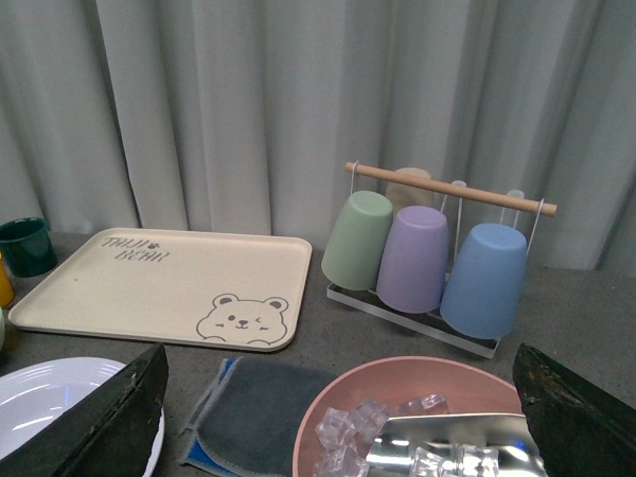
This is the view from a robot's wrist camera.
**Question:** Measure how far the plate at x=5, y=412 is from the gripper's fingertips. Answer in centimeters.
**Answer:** 43 centimeters

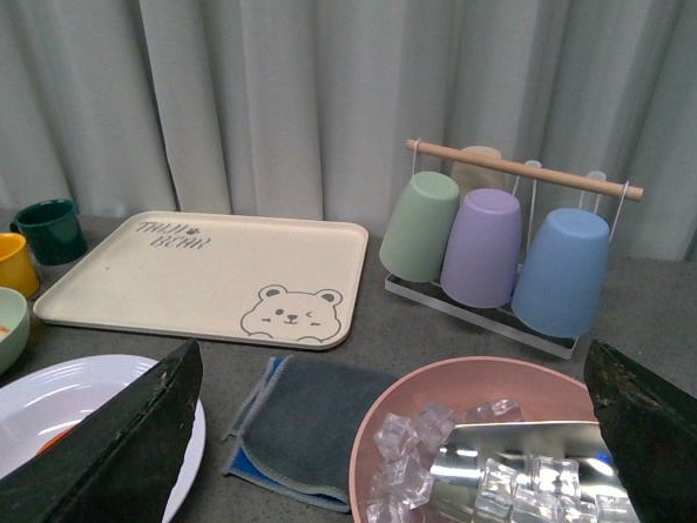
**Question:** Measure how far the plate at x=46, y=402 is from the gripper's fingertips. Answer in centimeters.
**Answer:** 43 centimeters

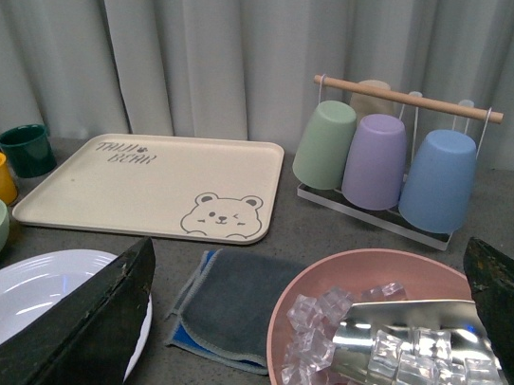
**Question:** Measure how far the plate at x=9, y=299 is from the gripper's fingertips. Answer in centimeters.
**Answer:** 43 centimeters

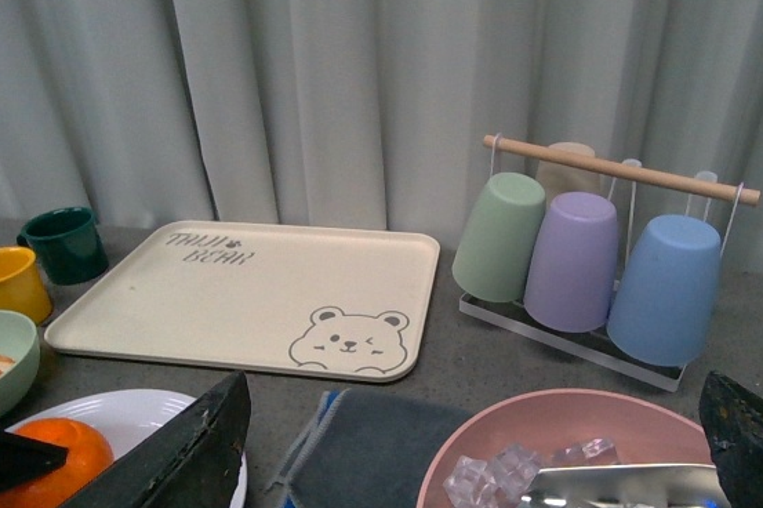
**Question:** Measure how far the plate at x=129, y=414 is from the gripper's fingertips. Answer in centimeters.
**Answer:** 42 centimeters

